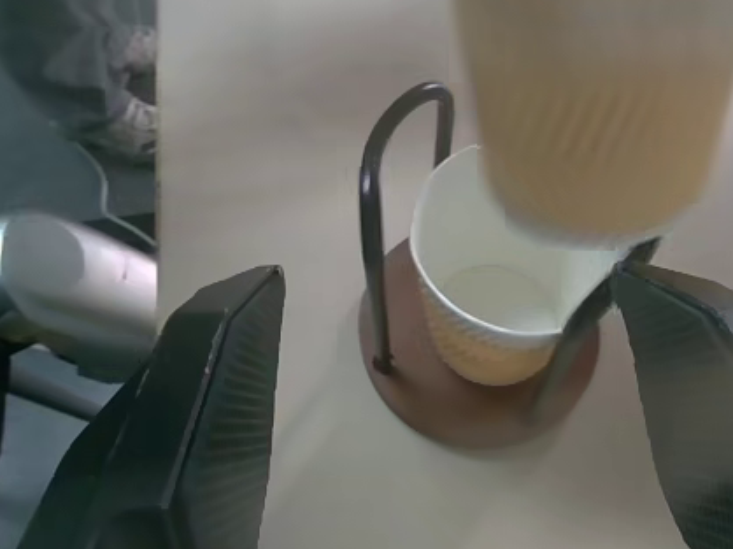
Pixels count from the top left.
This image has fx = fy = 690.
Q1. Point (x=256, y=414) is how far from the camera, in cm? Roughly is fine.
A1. About 8 cm from the camera.

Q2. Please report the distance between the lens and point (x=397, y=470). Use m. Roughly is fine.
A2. That's 0.29 m.

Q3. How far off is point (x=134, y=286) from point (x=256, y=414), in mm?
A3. Just about 446 mm.

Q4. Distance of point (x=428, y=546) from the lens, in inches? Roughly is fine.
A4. Depth: 11 in.

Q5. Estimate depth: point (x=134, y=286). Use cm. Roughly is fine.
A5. Maybe 50 cm.

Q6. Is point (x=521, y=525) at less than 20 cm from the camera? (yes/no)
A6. No.

